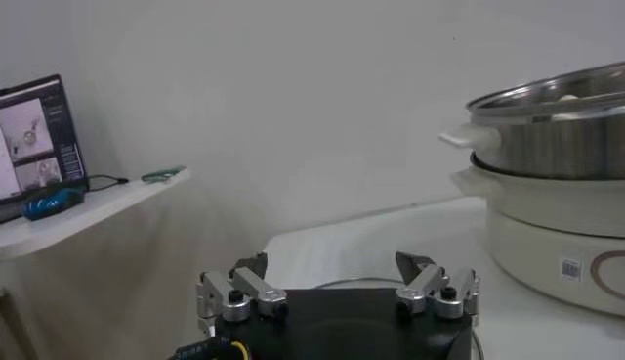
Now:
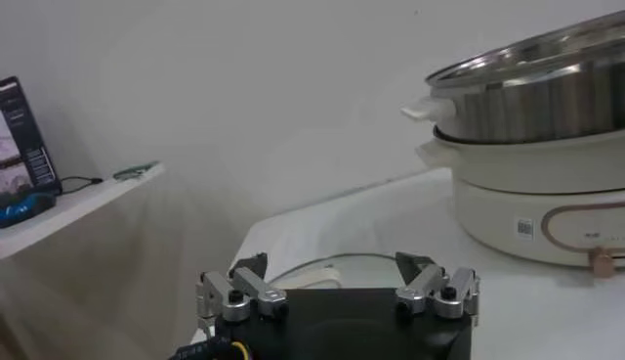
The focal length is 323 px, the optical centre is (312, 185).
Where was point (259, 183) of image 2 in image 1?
[281, 196]
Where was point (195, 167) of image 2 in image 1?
[219, 175]
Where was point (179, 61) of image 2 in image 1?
[214, 70]
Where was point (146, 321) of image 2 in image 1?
[155, 325]
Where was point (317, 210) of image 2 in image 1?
[338, 229]
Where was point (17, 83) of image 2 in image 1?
[59, 81]
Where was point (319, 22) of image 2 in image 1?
[356, 42]
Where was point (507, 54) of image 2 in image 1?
[553, 85]
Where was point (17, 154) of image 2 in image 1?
[51, 148]
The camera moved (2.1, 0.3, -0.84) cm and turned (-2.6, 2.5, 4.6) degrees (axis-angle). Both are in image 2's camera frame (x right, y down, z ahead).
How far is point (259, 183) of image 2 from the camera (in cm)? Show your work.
Same point in image 1: (281, 196)
Lens distortion: small
Without the rotation = (281, 196) rotated by (2.6, -2.5, -4.6) degrees = (267, 184)
Disparity in x = 267 - 259 = 8 px, too small to triangulate
Estimated depth ≈ 76.5 cm
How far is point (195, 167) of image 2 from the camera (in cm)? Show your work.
Same point in image 1: (219, 175)
Lens distortion: small
Without the rotation = (219, 175) rotated by (2.6, -2.5, -4.6) degrees = (202, 168)
Disparity in x = 202 - 195 = 7 px, too small to triangulate
Estimated depth ≈ 76.4 cm
